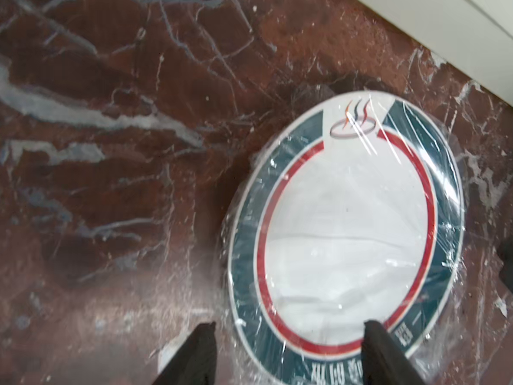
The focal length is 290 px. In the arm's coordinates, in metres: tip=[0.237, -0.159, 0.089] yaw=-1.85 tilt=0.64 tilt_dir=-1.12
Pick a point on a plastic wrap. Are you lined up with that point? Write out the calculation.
Plastic wrap: at (343, 225)
Spot straight below the gripper: (232, 273)
Offset right in the picture ≈ 0.079 m
Offset up in the picture ≈ 0.011 m
Picture right, in the arm's axes = (cos(yaw), sin(yaw)) = (cos(-1.85), sin(-1.85)) = (-0.276, -0.961)
Picture up, in the arm's axes = (-sin(yaw), cos(yaw)) = (0.961, -0.276)
Move = offset right * picture right + offset up * picture up = 0.079 * (-0.276, -0.961) + 0.011 * (0.961, -0.276) = (-0.011, -0.079) m
Target = tip + move = (0.237, -0.159) + (-0.011, -0.079) = (0.226, -0.238) m
Distance to move = sqrt((-0.011)^2 + (-0.079)^2) = 0.080 m
Lined up (within 0.02 m)? 0.080 >= 0.02, so no
